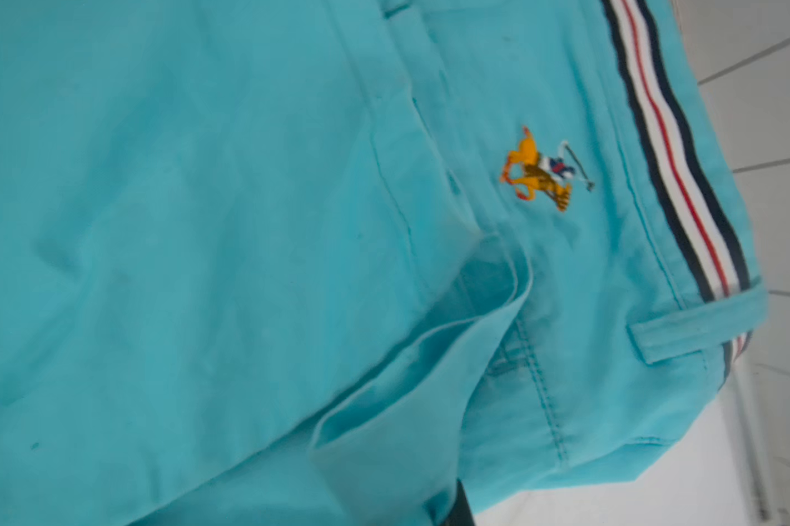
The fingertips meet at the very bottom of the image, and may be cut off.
> Am I, at my fingertips, closer than 10 cm to the striped waistband at (666,145)? (yes/no)
No.
